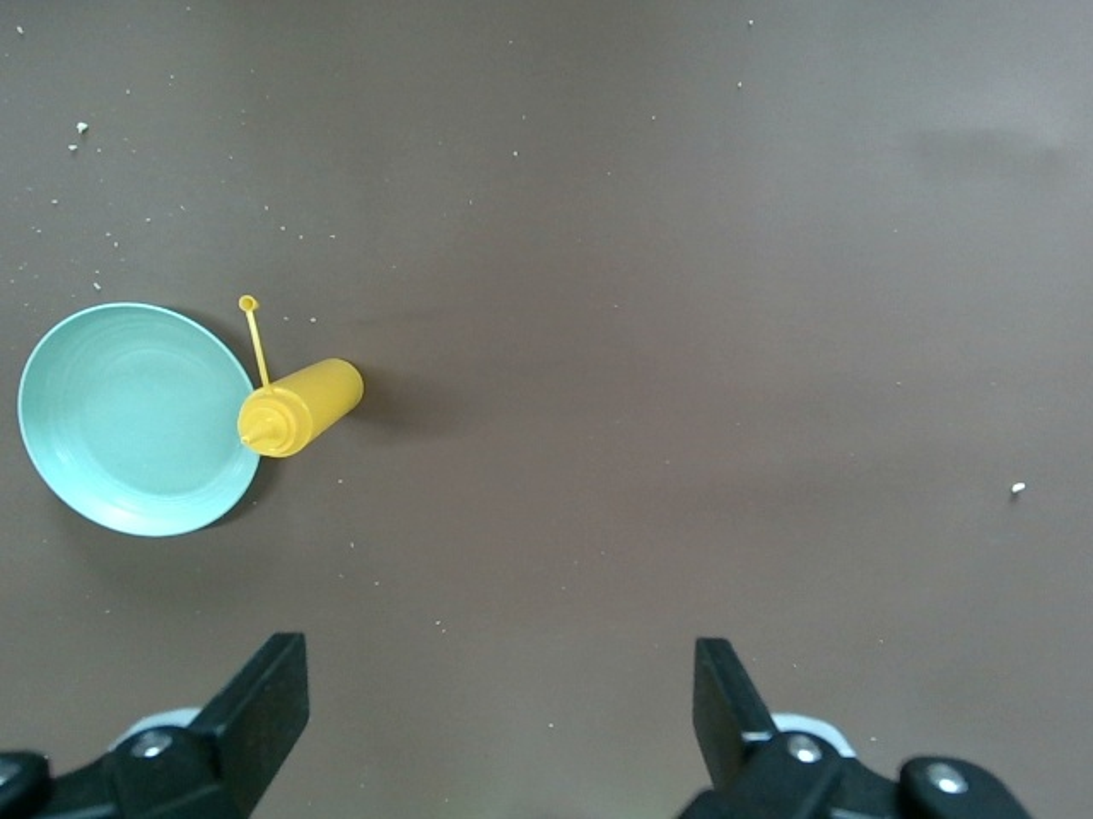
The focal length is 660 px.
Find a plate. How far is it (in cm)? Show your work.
Pixel: (134, 393)
Edge pixels: (139, 304), (139, 534)
Size in the image = 534 − 304 = 230 px
Real size ≈ 19.7 cm
Distance = focal length × real size / size in the image = 660 × 19.7 / 230 = 56.5 cm
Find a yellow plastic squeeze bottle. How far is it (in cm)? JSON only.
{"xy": [286, 413], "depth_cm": 41.8}
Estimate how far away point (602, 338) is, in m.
0.559
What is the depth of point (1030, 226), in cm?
54.7
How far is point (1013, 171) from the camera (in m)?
0.538
